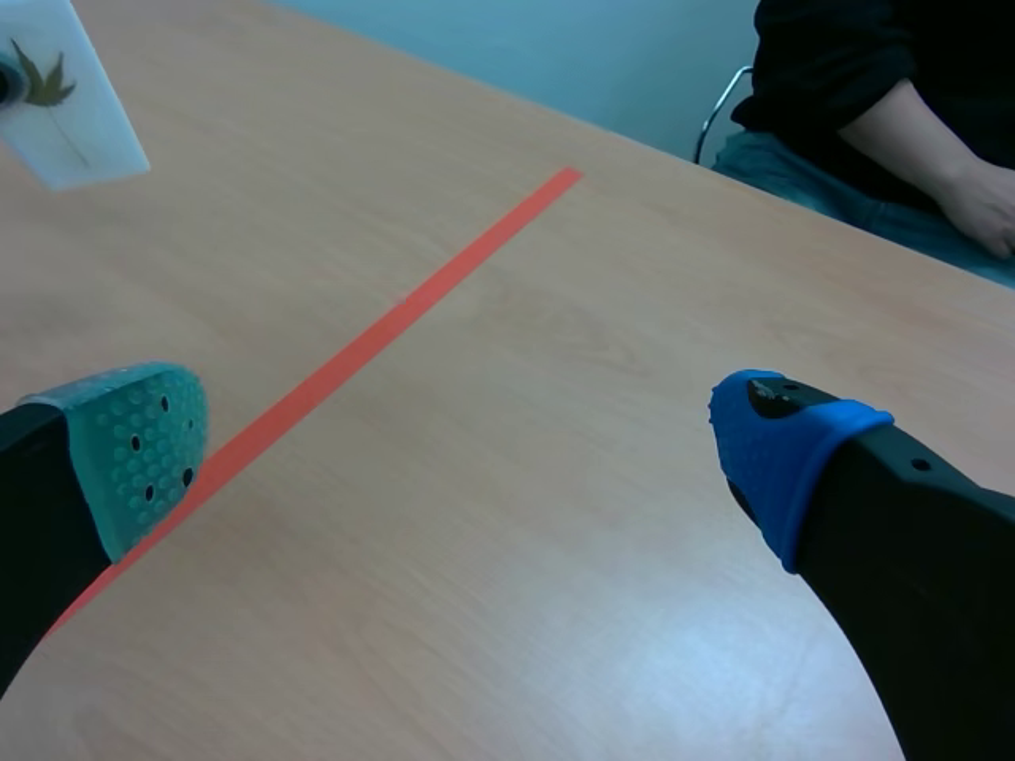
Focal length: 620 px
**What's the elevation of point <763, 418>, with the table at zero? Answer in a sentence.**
Its height is 0.233m.

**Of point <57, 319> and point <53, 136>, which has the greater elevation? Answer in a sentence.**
It's point <53, 136>.

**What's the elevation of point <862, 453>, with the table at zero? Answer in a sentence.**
It's 0.246m up.

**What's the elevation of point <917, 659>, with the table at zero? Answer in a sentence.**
Its height is 0.237m.

